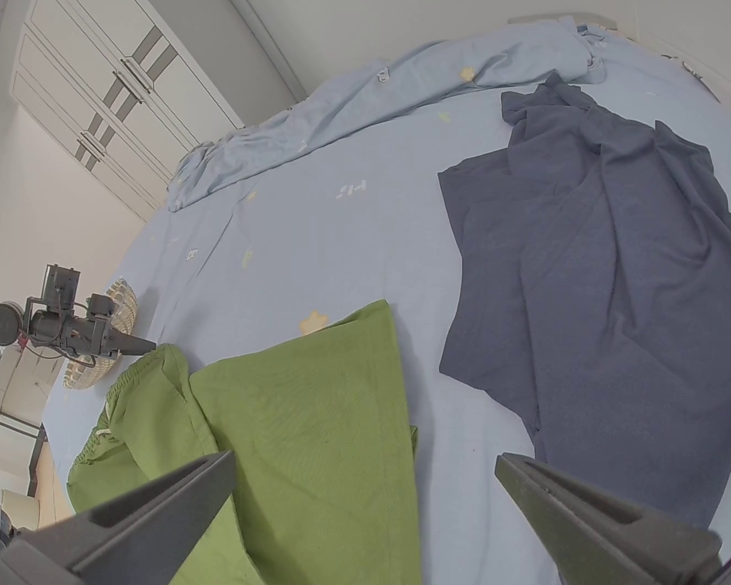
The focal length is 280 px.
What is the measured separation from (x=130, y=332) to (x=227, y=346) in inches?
15.09

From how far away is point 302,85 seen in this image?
1.44 metres

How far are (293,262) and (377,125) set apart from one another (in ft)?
1.22

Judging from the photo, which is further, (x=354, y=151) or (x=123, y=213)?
(x=123, y=213)

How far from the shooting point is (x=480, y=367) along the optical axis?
19.3 centimetres

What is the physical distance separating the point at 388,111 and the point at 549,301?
0.52 m

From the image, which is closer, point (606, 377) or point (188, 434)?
point (606, 377)

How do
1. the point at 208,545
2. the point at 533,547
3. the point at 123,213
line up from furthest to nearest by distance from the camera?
the point at 123,213
the point at 208,545
the point at 533,547

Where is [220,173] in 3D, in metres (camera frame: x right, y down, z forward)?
(-0.435, -0.368, 0.781)

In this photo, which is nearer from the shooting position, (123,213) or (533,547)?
(533,547)

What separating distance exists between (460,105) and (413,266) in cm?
39.5

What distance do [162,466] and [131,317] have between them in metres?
0.43

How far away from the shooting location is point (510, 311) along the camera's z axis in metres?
0.21

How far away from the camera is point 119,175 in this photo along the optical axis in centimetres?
156.5

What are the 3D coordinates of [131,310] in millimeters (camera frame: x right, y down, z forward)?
(-498, 28, 500)

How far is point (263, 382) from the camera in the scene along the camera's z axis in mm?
239

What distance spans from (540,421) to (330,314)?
0.21 meters

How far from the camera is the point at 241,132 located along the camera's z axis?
3.265 feet

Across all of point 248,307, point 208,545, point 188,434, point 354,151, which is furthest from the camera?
point 354,151

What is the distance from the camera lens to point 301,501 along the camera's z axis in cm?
18.3

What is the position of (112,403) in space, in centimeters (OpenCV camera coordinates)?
(-37.2, 15.2, 30.8)

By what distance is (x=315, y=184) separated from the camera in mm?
498

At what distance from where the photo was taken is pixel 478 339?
20.6 cm
